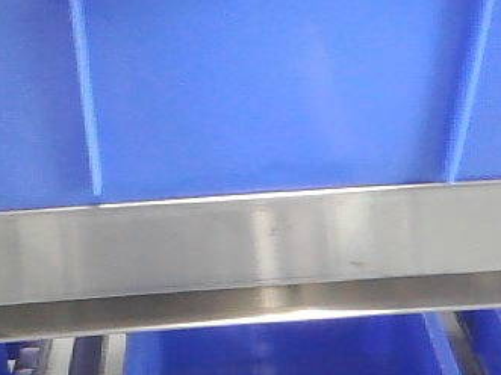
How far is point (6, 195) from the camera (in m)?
0.401
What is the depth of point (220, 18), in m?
0.352
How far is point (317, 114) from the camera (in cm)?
38.6
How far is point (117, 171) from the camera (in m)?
0.398
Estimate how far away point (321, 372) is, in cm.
98.9
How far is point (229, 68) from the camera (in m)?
0.367
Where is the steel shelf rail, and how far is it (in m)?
(130, 265), 0.428 m
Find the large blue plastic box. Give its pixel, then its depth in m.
(8, 0), 0.343 m
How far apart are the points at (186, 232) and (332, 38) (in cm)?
13.8
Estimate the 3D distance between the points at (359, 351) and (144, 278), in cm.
63.3
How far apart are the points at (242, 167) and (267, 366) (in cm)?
66.9
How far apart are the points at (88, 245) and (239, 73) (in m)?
0.134
